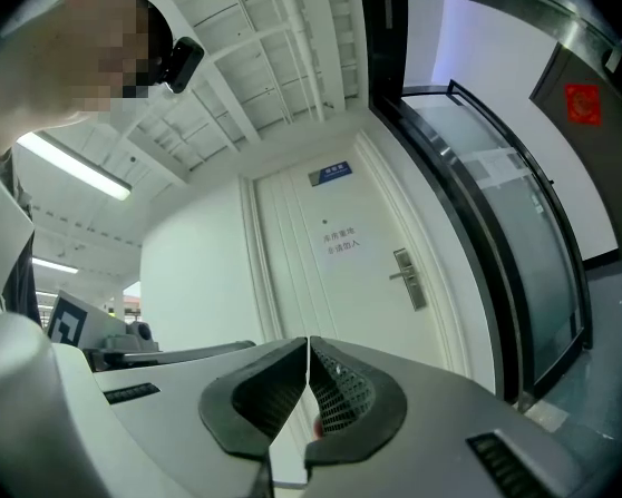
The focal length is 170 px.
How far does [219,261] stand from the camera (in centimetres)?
101.3

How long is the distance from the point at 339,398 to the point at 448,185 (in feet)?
3.765

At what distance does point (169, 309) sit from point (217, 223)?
764 mm

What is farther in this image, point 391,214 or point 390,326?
point 391,214

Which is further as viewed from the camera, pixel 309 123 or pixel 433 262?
pixel 309 123

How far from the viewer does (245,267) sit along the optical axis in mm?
957

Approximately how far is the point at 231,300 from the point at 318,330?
538 mm

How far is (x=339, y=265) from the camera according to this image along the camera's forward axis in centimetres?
88.4

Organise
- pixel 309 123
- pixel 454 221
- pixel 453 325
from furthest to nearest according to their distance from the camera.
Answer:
pixel 309 123 → pixel 454 221 → pixel 453 325

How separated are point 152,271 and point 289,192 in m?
1.397

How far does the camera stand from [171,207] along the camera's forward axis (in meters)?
1.319

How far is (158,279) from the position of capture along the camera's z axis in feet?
3.616

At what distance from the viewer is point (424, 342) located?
2.229 feet

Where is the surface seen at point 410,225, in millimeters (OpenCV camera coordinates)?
(525, -126, 819)

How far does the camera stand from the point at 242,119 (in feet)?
3.561

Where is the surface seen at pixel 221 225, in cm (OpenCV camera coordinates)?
(-63.1, -17.0, 109.6)

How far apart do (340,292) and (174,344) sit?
1242 millimetres

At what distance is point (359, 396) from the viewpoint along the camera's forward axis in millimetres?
61

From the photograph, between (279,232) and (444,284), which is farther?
(279,232)

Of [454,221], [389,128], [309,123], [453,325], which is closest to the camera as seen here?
[453,325]

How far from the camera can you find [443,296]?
0.684 m

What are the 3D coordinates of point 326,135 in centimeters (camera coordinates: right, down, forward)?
(12.1, -87.3, 116.2)

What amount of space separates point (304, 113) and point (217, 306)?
5.669ft
